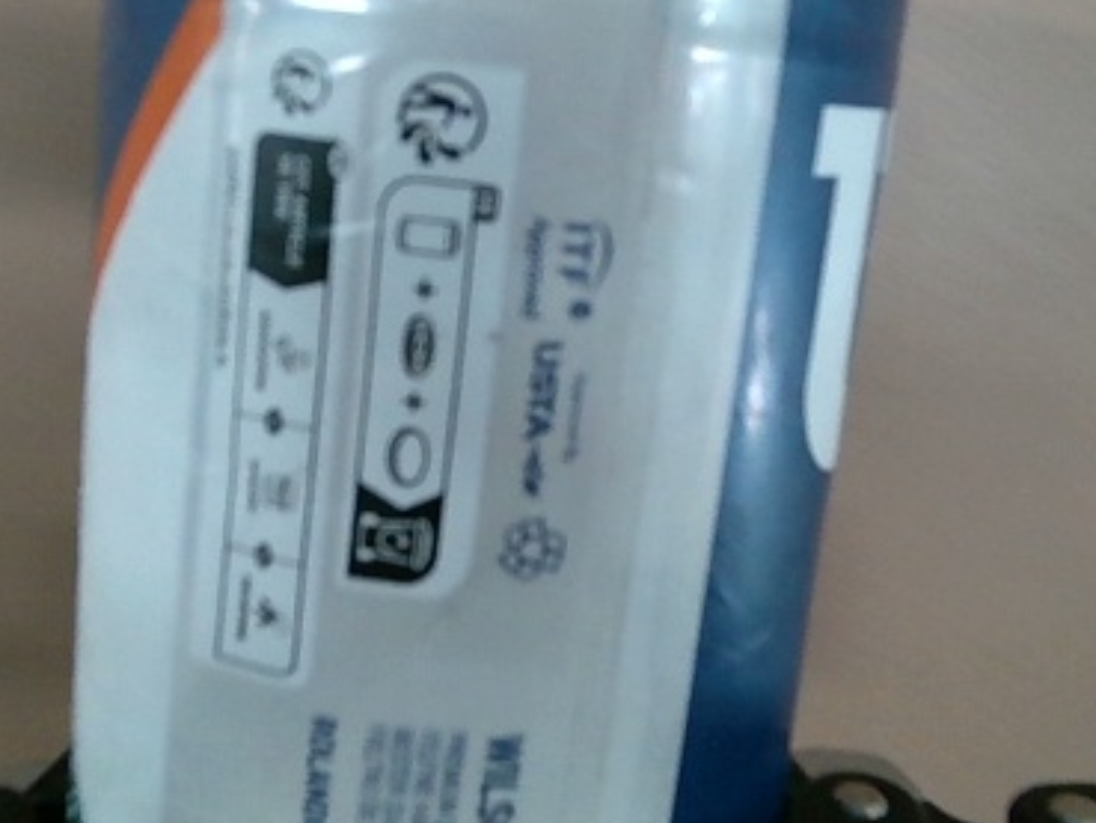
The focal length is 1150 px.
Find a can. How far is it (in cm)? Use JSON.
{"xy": [503, 34], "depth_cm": 8.1}
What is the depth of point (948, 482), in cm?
19.2
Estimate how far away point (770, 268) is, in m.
0.09
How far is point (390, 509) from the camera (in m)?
0.09
